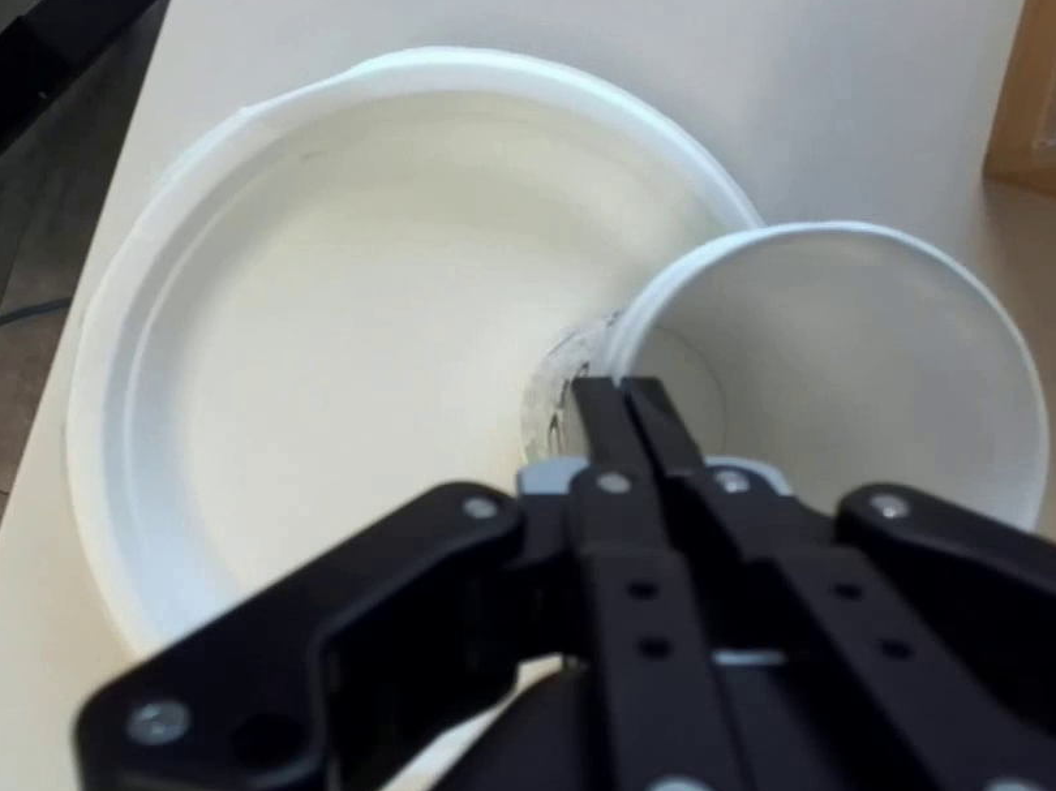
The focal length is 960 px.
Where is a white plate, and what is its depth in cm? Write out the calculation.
Position in the image: (437, 206)
Endpoints: (67, 441), (703, 149)
Apparent span = sqrt((703 - 67)^2 + (441 - 149)^2) = 700 px
True span ≈ 20.5 cm
Distance from the camera = focal length * true span / apparent span = 960 * 20.5 / 700 = 28.1 cm
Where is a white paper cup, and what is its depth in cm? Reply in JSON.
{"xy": [831, 347], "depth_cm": 21.5}
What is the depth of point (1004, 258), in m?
0.326
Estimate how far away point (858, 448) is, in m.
0.220
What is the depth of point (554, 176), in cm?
28.7
